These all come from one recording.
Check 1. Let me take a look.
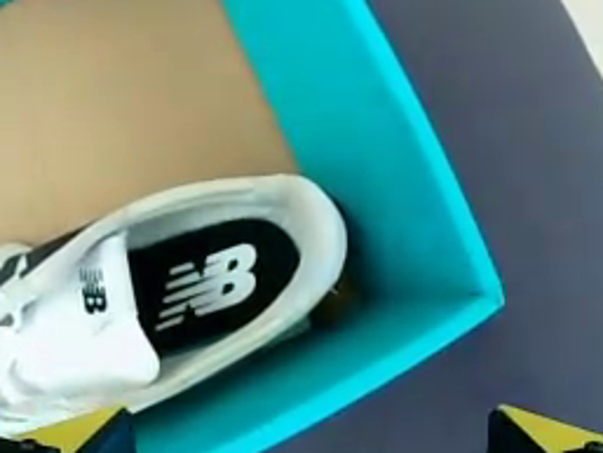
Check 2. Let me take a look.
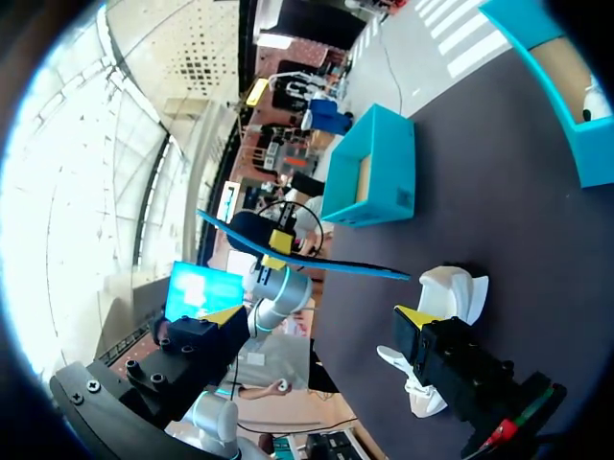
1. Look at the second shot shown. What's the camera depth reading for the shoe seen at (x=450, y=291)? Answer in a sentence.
The camera is 22.7 centimeters from the shoe seen at (x=450, y=291).
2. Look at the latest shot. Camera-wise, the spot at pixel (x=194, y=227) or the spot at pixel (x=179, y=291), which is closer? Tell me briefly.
The spot at pixel (x=179, y=291), by the look of it.
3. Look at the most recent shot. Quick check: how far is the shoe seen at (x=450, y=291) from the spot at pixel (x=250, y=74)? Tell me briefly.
759.4 centimeters
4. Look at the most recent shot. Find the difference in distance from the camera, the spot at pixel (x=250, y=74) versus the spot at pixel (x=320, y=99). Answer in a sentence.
The spot at pixel (x=250, y=74) is 177.9 centimeters farther back.
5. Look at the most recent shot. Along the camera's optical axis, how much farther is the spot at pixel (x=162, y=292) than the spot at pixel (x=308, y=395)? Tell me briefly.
By about 201.8 centimeters.
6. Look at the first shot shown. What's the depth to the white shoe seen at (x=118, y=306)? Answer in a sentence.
The camera is 16.9 centimeters from the white shoe seen at (x=118, y=306).
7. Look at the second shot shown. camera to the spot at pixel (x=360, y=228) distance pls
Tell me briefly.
75.0 centimeters.
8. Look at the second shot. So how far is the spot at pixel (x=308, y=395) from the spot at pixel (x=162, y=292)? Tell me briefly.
About 508.9 centimeters, straight-line.
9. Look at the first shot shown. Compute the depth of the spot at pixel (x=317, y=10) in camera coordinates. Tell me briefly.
Estimated at 20.5 centimeters.
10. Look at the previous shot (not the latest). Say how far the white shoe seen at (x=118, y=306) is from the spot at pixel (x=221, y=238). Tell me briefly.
Roughly 8.4 centimeters in a straight line.
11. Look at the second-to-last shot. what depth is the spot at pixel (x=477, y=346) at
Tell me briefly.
About 32.3 centimeters from the camera.
